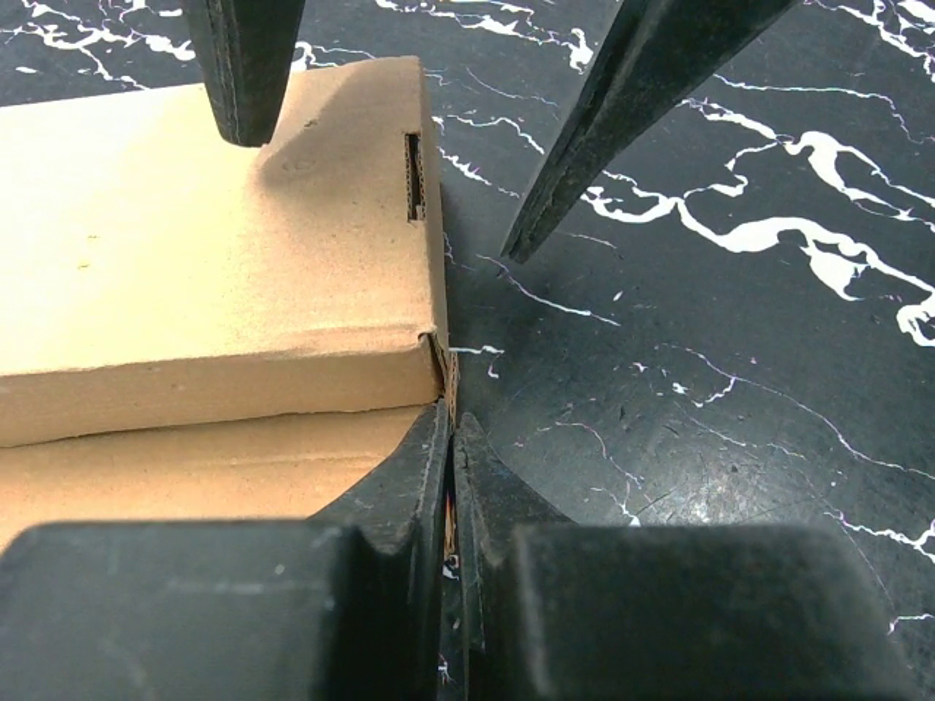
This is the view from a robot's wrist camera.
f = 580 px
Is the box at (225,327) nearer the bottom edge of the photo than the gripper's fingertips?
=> No
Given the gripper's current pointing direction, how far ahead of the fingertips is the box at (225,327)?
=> 0.3 inches
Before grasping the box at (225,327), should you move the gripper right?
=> No
